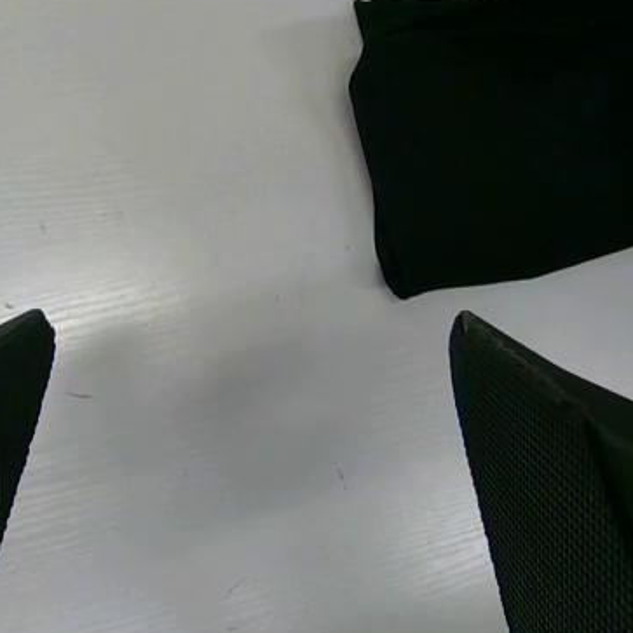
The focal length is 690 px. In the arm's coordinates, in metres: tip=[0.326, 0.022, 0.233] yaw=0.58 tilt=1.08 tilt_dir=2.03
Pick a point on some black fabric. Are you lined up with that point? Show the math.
Black fabric: at (515, 107)
Spot straight below the gripper: (170, 351)
Gap right in the image ≈ 0.201 m
Gap up in the image ≈ 0.150 m
Image right, in the arm's axes = (cos(yaw), sin(yaw)) = (cos(0.58), sin(0.58)) = (0.836, 0.548)
Image up, in the arm's axes = (-sin(yaw), cos(yaw)) = (-0.548, 0.836)
Move = gap right × image right + gap up × image up = 0.201 × (0.836, 0.548) + 0.150 × (-0.548, 0.836) = (0.086, 0.236) m
Goal = tip + move = (0.326, 0.022) + (0.086, 0.236) = (0.412, 0.258) m
Length of the move = √(0.086² + 0.236²) = 0.251 m
Lined up (within 0.02 m)? 0.251 ≥ 0.02, so no
